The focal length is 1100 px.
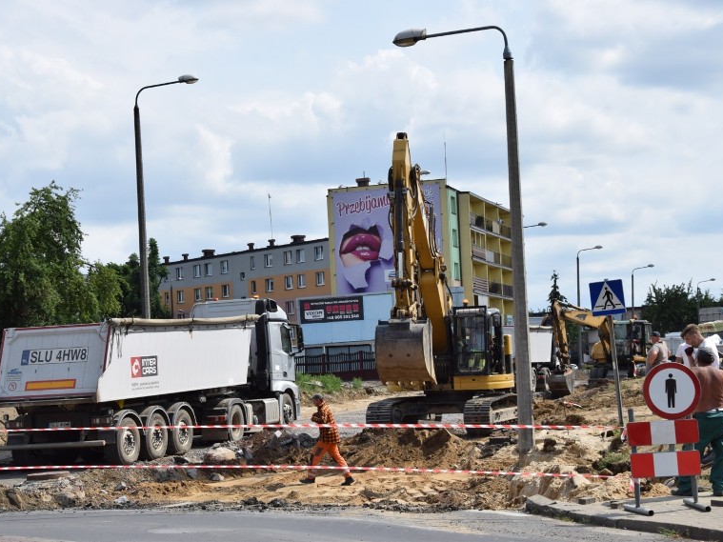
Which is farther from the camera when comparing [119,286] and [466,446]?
[119,286]

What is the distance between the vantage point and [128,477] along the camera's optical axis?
60.0 ft

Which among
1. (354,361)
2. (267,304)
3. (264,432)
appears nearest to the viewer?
(264,432)

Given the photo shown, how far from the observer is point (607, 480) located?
543 inches

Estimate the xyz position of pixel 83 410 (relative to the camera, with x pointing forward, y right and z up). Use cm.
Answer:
(1998, -507, -253)

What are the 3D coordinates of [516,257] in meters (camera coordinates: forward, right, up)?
(17.37, 2.46, 0.21)

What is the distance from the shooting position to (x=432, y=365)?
21.4m

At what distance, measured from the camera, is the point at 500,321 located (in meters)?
24.0

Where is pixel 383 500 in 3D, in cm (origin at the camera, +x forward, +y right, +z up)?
(1424, 28, -298)

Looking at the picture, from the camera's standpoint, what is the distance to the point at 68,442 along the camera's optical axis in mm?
20016

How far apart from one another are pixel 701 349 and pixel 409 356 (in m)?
8.07

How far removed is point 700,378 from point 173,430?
482 inches

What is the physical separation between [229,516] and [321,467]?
369 cm

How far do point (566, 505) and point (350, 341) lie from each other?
6263 cm

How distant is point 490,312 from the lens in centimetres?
2368

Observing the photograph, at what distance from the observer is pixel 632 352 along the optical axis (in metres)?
46.4

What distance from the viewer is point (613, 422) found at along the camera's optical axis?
955 inches

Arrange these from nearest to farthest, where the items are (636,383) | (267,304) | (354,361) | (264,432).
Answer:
(264,432), (267,304), (636,383), (354,361)

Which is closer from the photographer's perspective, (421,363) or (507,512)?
(507,512)

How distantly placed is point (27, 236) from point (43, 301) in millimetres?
2332

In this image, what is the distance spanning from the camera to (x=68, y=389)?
19719 mm

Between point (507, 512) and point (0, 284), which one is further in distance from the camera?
point (0, 284)

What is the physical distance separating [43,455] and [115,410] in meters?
1.86
